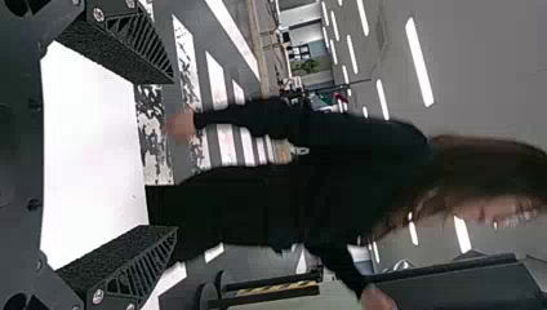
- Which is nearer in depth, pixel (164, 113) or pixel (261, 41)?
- Pixel (164, 113).
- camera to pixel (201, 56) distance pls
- 3.16 meters.
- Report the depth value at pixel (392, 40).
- I'd say 4.94 meters.
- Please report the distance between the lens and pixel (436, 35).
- That's 3.32 meters.
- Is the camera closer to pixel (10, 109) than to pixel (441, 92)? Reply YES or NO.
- YES.
